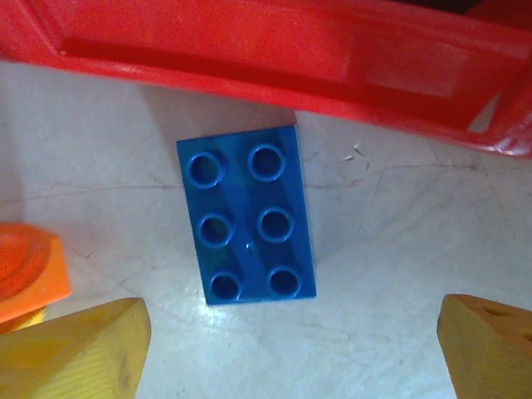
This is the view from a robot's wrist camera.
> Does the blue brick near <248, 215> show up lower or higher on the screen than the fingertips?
In the picture, the blue brick near <248, 215> appears higher than the fingertips.
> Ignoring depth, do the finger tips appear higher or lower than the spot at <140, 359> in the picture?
The finger tips are higher in the picture.
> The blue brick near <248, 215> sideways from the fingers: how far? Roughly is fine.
Probably 1 cm left.
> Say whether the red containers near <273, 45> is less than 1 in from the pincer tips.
no
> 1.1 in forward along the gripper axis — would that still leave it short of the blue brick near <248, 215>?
no
